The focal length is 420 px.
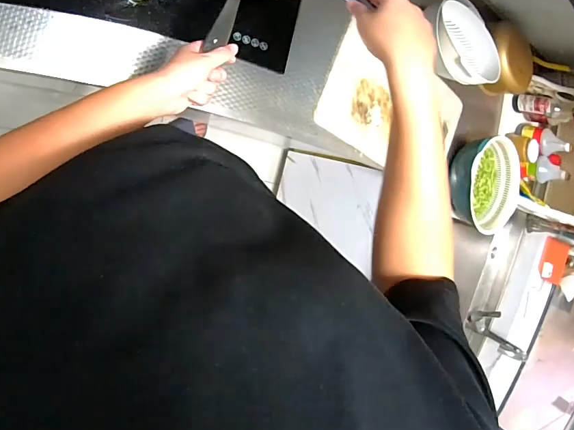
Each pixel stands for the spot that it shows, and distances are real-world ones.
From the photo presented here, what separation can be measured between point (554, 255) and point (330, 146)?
3.031 feet

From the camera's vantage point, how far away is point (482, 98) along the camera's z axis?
1.09 m

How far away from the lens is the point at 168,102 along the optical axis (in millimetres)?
477

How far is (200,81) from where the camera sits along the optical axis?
1.666 feet

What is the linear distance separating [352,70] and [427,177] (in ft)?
1.69

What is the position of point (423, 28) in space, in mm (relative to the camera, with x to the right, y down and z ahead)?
(167, -213, 437)

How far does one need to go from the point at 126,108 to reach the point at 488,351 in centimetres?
136.4

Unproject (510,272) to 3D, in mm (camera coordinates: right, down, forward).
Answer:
(797, 178, 1321)

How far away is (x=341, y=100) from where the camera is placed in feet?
2.81

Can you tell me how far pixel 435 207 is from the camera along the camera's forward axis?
42.7 cm

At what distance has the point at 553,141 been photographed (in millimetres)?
1136

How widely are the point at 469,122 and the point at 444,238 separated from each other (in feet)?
2.61

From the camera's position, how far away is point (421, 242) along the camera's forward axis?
427 mm

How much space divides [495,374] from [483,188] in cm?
67.0

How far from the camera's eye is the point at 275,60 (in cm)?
76.8

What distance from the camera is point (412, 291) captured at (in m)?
0.40

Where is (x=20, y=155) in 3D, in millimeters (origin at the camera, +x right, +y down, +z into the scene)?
(-235, -59, 322)
